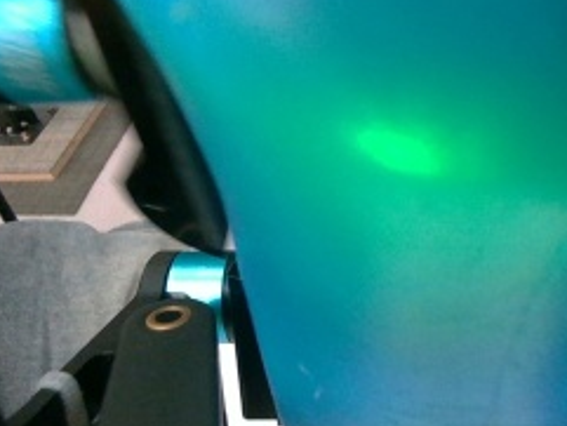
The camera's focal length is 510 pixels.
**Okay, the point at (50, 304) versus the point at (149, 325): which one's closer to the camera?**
point at (149, 325)

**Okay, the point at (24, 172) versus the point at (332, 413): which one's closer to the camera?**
point at (332, 413)

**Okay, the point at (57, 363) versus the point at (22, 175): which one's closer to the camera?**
point at (57, 363)

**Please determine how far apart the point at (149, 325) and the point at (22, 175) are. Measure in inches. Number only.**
66.2

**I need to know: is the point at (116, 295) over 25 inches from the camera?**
no

